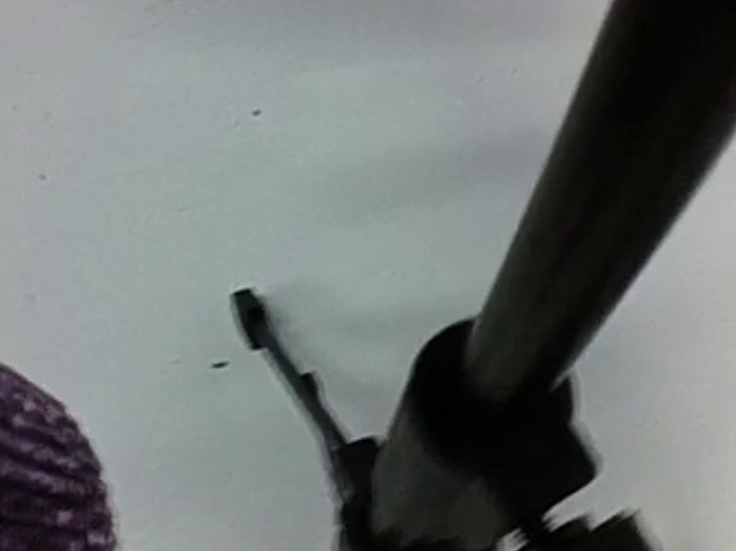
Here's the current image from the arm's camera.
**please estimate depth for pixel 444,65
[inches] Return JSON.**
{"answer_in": 13.7}

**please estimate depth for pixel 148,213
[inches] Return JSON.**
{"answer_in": 11.2}

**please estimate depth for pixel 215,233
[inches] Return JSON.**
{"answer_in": 11.1}

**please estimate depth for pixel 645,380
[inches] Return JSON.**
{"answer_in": 10.8}

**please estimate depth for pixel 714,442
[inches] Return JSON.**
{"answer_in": 10.3}

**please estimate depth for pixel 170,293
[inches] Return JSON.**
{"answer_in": 10.5}

